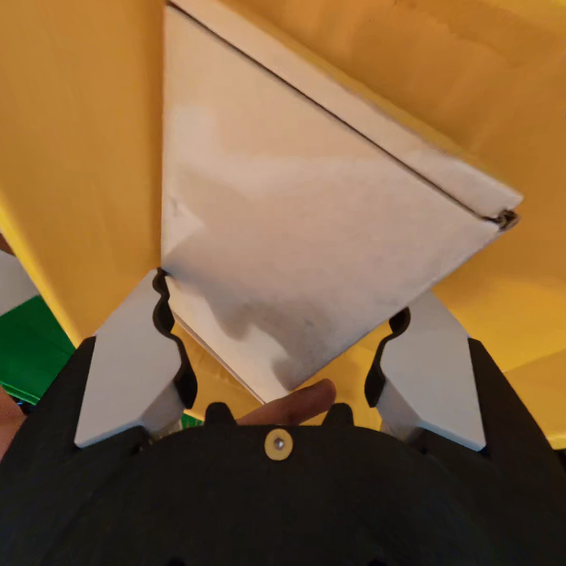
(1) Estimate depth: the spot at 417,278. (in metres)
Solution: Around 0.071 metres
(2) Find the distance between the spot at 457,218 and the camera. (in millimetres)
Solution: Around 60 millimetres
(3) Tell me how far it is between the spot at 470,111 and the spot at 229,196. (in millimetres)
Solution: Around 105 millimetres
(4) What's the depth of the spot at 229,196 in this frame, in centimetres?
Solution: Around 8.6 centimetres
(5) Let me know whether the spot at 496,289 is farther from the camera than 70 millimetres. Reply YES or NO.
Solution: YES
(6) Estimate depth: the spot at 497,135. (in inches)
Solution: Around 3.9 inches
